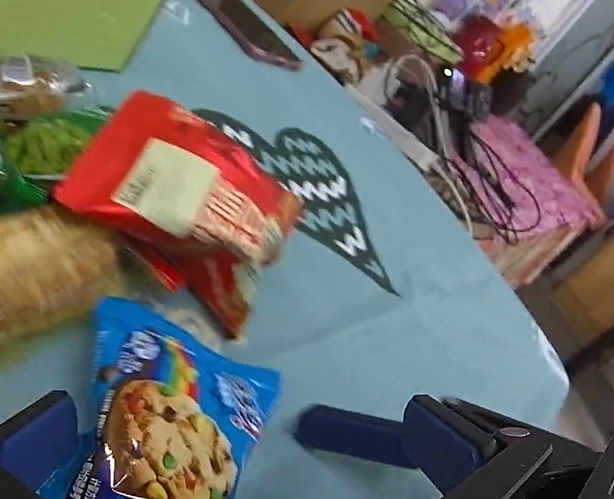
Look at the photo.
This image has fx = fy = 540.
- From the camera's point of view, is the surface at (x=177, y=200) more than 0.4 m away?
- no
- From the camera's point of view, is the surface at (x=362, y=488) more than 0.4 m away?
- no
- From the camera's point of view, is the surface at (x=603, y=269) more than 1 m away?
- yes
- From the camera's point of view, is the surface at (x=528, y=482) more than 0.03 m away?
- yes
